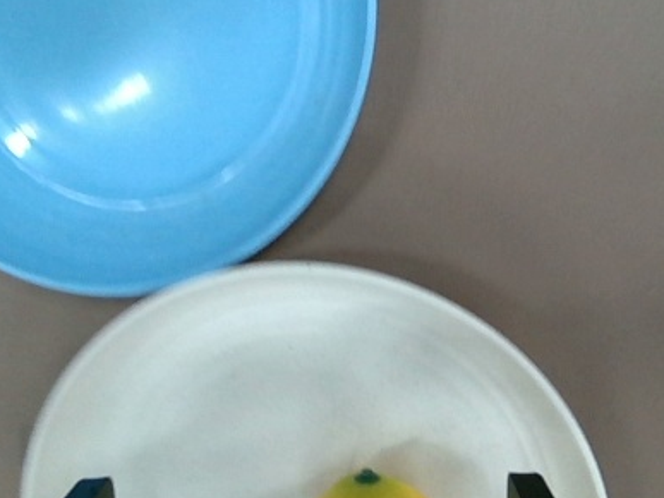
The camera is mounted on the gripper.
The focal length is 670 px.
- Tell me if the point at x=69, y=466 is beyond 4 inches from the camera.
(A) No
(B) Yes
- (B)
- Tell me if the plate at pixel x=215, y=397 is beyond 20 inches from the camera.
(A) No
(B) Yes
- (A)
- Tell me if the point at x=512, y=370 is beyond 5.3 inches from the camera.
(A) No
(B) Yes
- (B)
